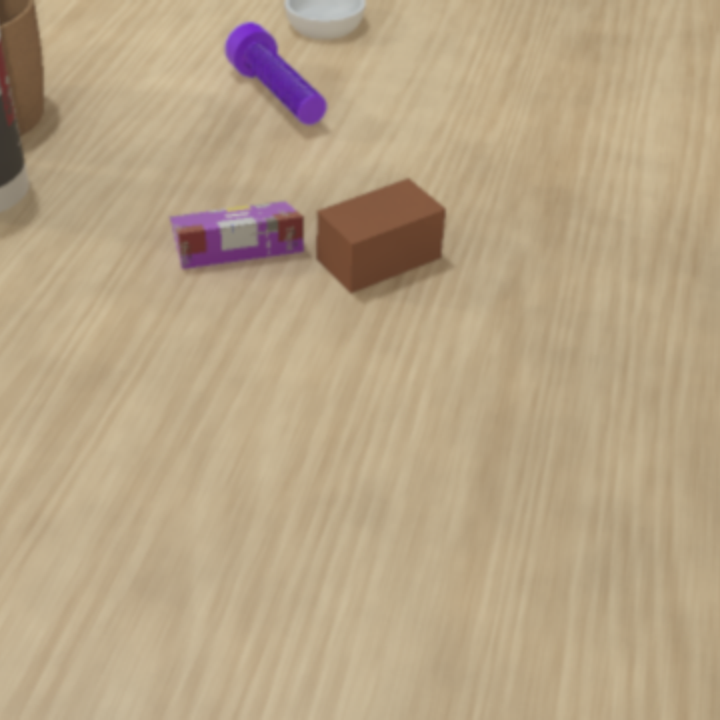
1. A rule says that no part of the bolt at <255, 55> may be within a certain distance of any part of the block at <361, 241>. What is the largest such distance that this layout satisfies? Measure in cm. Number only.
10.6
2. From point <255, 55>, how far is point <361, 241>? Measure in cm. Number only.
21.4
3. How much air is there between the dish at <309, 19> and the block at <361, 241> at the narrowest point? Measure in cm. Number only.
21.1
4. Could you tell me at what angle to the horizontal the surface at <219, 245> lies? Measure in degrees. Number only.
90
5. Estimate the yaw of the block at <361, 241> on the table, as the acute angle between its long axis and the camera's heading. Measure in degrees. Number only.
55
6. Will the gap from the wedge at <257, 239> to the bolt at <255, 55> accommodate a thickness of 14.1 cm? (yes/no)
No
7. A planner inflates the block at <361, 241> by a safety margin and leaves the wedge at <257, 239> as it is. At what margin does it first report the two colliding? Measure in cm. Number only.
0.9
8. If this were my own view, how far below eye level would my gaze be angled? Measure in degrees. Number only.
43
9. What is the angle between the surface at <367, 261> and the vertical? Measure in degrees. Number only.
0
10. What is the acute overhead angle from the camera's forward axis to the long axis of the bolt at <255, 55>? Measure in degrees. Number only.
31
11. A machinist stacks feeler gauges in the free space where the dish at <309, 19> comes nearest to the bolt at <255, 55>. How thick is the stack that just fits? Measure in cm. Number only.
3.6
